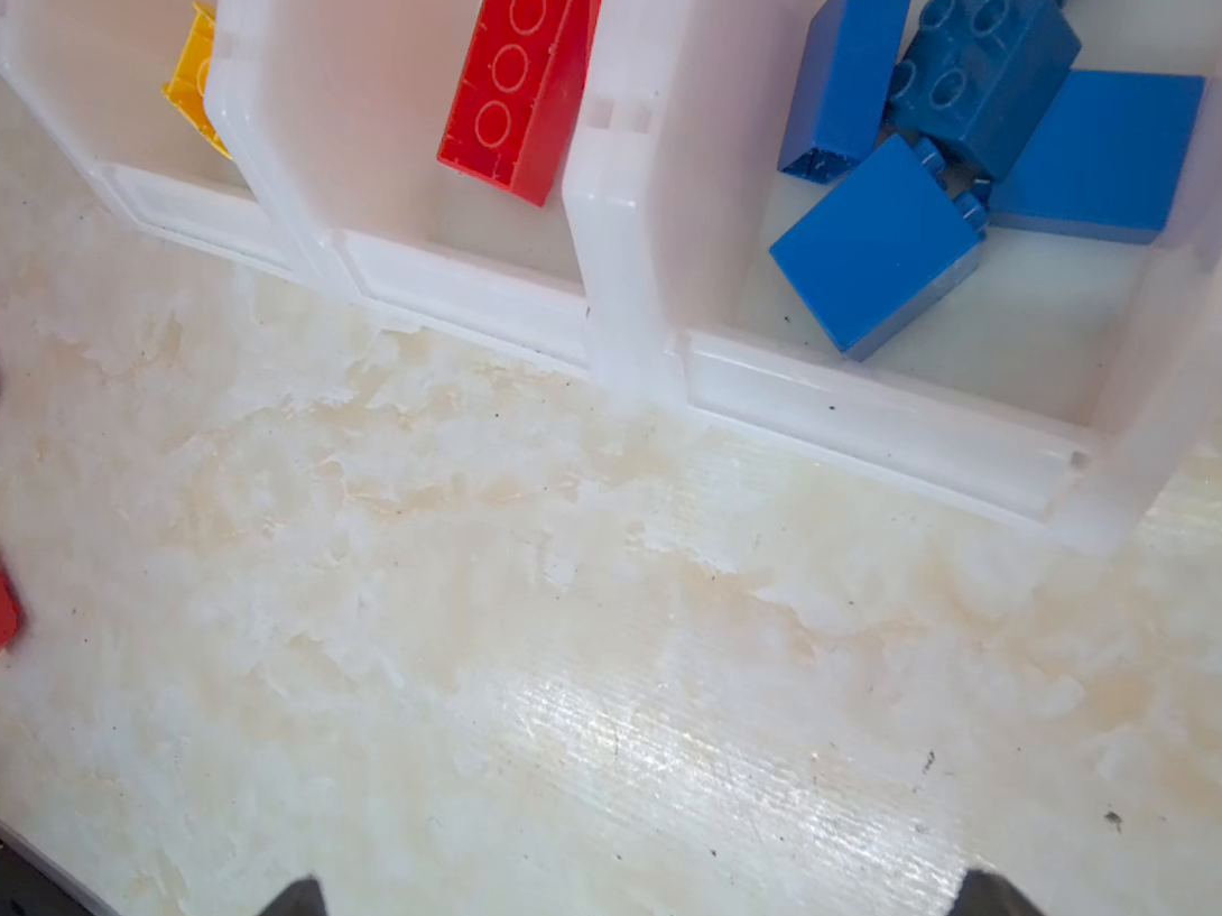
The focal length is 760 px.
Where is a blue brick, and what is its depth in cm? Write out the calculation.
Position in the image: (993, 46)
Edge pixels: (915, 34), (1049, 104)
Size in the image = sqrt((1049 - 915)**2 + (104 - 34)**2) = 151 px
Physical size ~ 3.7 cm
Distance = focal length * physical size / size in the image = 760 * 3.7 / 151 = 18.6 cm
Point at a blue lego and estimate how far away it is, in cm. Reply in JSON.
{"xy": [889, 242], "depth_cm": 17.9}
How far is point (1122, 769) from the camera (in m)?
0.195
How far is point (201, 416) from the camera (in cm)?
33.6
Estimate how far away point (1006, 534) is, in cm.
20.4
